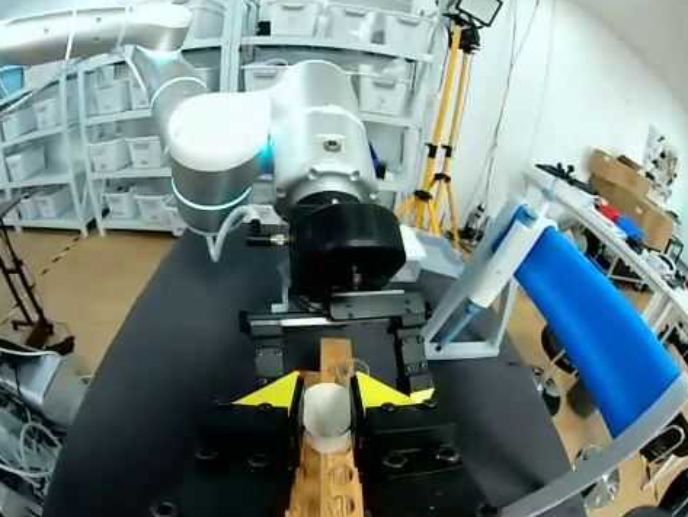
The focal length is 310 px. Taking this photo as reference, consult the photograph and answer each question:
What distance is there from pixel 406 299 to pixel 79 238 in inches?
109.10

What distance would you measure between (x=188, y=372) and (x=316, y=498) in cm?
24.5

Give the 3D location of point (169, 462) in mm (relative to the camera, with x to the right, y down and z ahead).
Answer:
(-199, 235, 253)

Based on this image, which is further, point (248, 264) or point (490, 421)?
point (248, 264)

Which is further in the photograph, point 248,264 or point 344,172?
point 248,264

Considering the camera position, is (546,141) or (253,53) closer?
(253,53)

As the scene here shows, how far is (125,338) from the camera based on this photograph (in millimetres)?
386

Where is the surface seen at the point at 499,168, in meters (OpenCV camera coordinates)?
(1.389, -0.803, 2.401)

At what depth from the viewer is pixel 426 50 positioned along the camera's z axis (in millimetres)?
1444

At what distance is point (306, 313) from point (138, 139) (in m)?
2.051

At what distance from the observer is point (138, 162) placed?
168.1cm

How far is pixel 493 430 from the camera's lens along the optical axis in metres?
0.342

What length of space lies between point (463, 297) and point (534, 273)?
0.125m

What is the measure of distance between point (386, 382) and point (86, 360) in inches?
58.03

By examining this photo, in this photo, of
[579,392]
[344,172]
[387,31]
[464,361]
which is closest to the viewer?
[344,172]

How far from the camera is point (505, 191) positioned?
8.298ft

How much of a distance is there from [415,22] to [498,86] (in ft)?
3.588

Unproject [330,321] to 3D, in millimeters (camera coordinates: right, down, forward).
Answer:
(-9, 45, 219)

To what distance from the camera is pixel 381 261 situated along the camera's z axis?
18.1cm

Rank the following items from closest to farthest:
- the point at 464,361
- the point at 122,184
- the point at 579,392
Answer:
the point at 464,361 < the point at 579,392 < the point at 122,184

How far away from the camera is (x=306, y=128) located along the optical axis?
251 mm

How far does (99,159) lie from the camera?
5.179 ft

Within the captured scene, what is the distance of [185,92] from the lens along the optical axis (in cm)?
35.0
